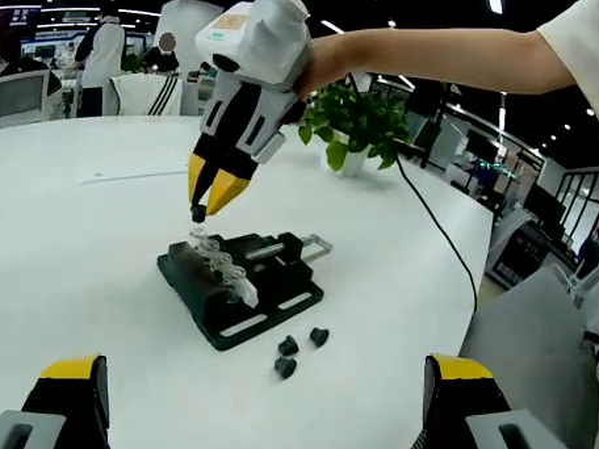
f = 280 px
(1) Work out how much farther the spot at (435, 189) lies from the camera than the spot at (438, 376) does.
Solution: 1184 mm
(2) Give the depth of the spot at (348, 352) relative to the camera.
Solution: 262 mm
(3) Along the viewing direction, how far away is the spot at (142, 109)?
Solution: 888 mm
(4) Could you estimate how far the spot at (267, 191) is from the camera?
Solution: 567 mm
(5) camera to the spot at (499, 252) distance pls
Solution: 2509 mm
